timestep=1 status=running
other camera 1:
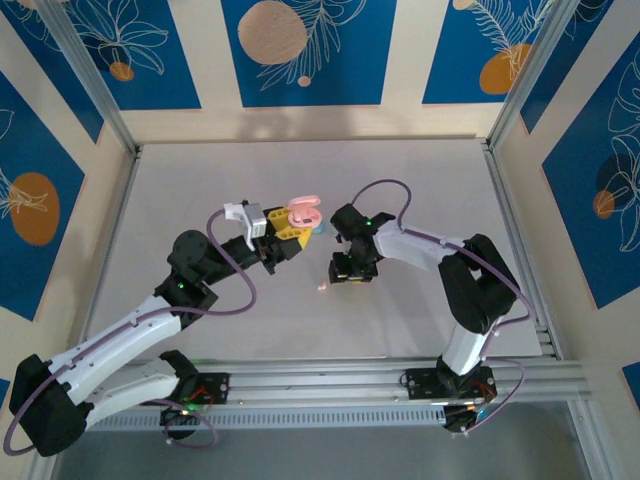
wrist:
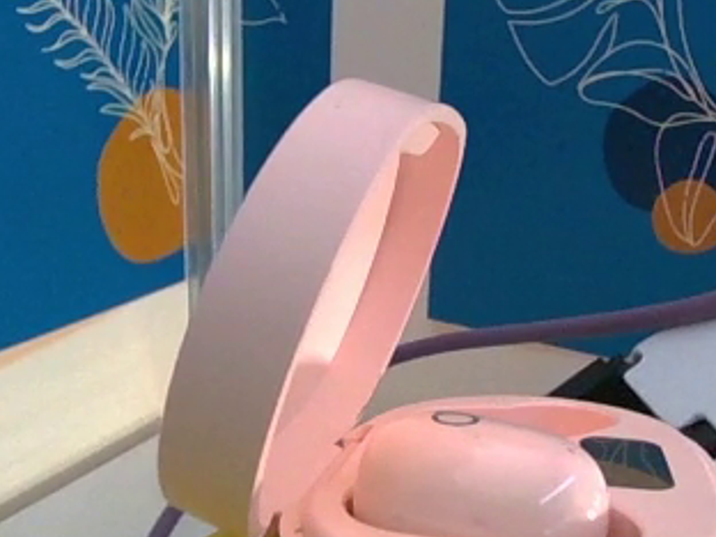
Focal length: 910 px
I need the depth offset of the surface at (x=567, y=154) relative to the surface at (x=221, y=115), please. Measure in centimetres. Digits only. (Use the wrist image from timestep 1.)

-15.4

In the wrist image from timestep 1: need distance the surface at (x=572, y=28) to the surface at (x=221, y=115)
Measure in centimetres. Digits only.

35.3

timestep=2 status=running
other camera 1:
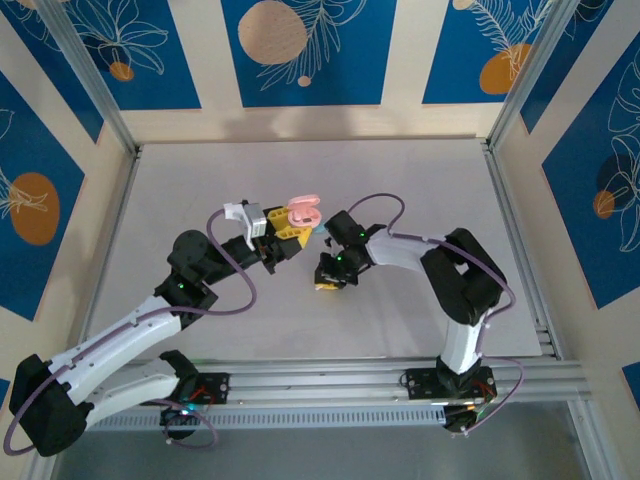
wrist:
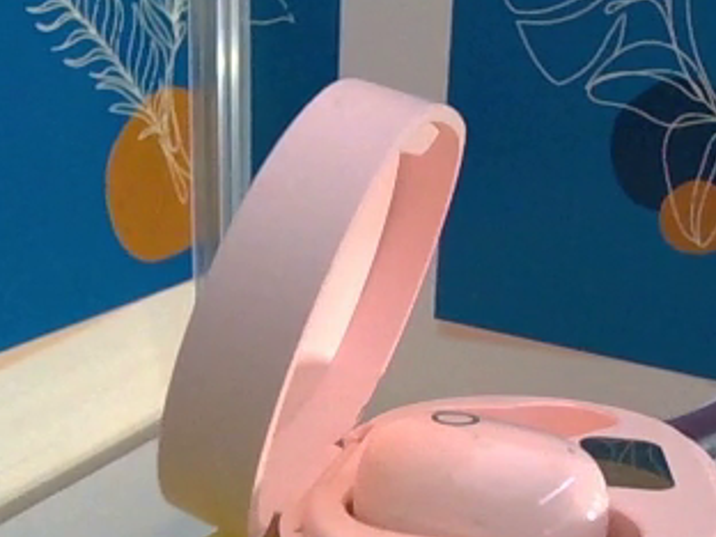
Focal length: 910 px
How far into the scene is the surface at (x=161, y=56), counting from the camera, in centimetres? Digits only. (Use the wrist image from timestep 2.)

84.1

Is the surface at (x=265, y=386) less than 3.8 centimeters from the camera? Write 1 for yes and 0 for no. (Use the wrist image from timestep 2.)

0

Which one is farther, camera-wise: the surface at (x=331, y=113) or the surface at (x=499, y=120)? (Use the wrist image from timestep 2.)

surface at (x=499, y=120)

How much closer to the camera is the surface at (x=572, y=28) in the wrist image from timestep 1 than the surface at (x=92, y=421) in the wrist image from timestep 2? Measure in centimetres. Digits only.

15.2

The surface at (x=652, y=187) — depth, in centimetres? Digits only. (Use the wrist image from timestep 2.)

70.1

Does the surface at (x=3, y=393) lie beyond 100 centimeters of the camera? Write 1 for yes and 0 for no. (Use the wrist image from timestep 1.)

0

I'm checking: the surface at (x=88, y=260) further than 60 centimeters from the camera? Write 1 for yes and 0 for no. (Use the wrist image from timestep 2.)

1

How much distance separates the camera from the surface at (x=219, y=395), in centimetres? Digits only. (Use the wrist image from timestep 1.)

6.7

